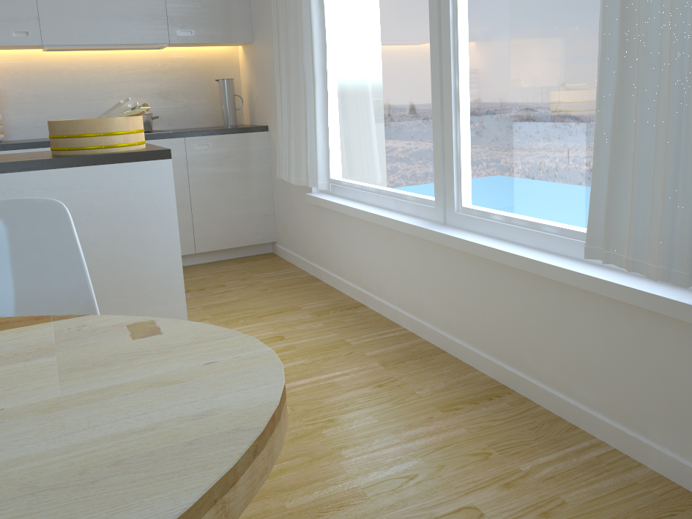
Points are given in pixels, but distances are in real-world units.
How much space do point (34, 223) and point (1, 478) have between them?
1.13m

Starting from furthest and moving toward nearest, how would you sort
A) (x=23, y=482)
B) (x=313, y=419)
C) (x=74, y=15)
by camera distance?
(x=74, y=15) > (x=313, y=419) > (x=23, y=482)

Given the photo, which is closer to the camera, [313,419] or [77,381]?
[77,381]

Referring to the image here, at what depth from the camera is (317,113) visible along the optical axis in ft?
11.7

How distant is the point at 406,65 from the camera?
2.98 meters

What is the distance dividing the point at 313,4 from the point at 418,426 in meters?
2.31

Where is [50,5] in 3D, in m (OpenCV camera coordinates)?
(-1.88, -1.61, 4.01)

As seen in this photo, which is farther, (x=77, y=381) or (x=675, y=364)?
(x=675, y=364)

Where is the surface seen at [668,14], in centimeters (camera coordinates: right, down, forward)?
(78, -59, 152)

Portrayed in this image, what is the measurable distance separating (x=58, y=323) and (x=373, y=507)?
103 centimetres

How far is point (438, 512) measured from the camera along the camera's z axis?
180 centimetres

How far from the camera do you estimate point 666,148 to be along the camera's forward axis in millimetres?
1569

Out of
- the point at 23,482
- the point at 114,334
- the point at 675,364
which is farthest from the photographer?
the point at 675,364

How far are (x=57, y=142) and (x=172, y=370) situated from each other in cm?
192

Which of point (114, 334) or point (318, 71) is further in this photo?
point (318, 71)

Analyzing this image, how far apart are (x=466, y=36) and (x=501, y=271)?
945 millimetres

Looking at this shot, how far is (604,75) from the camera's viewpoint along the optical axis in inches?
68.7

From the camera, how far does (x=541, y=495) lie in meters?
1.85

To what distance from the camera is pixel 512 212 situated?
8.09 feet

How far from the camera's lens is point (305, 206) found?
4.15 m

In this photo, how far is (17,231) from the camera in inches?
67.1

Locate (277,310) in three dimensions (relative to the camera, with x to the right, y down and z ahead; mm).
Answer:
(-369, 275, 3540)

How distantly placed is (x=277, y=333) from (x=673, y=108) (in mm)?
2141
